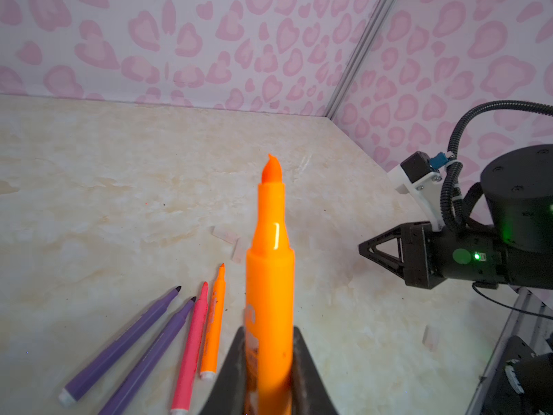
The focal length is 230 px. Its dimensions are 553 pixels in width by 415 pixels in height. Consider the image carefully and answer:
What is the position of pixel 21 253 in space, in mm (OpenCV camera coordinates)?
(-275, 47, 238)

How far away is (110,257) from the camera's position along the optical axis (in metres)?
0.270

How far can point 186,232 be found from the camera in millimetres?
332

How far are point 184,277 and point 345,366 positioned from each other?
8.94 inches

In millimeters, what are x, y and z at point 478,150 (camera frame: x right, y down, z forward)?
(518, -138, 621)

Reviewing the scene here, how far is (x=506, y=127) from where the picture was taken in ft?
1.893

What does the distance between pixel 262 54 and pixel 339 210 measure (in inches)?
17.29

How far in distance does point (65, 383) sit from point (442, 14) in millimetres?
973

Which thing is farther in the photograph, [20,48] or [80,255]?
[20,48]

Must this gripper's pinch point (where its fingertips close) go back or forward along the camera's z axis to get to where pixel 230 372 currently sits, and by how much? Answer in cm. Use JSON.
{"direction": "back", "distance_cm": 3.3}

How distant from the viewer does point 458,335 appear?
0.401 meters

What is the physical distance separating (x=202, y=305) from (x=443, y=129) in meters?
0.749

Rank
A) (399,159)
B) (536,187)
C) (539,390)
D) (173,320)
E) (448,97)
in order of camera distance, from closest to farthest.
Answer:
(536,187)
(173,320)
(539,390)
(448,97)
(399,159)

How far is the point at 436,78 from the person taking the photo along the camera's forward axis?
661 mm

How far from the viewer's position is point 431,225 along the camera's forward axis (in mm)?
278

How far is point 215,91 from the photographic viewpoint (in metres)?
0.616

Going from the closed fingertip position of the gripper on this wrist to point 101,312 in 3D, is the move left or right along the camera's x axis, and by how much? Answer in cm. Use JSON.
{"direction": "left", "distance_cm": 17.6}

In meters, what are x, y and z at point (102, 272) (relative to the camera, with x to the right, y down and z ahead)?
(-0.199, 0.069, 0.256)

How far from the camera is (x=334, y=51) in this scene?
2.437ft

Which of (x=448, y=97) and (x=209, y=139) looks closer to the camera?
(x=209, y=139)

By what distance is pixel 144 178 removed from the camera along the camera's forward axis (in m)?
0.368

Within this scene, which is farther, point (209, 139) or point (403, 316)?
point (209, 139)

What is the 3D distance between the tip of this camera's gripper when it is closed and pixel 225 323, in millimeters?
202

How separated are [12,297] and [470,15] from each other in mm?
971

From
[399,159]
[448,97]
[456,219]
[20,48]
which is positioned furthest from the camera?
[399,159]

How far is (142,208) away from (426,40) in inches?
32.27

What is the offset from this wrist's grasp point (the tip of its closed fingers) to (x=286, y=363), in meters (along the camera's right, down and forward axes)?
(0.008, -0.010, -0.028)
